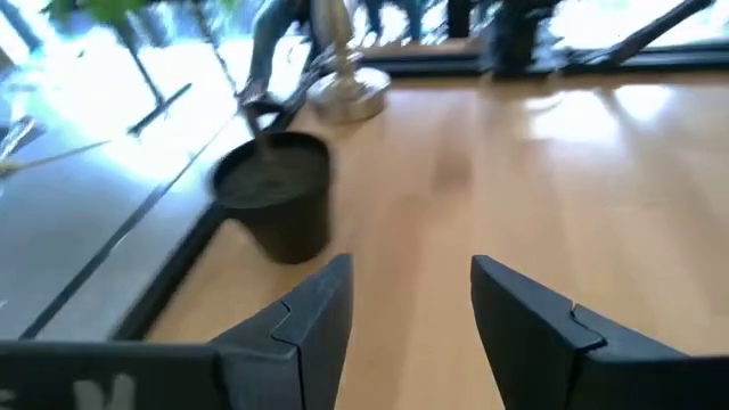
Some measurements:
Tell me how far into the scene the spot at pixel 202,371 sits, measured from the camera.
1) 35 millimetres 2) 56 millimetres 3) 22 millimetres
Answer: 1
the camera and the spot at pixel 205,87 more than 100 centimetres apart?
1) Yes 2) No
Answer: 1
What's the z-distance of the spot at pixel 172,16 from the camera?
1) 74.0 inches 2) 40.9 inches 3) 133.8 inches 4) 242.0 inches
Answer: 3
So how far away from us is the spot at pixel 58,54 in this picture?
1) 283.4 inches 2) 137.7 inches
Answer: 2
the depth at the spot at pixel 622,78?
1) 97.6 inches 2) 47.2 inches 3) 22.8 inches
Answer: 3
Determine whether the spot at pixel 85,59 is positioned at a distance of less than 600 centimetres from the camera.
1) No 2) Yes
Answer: 2
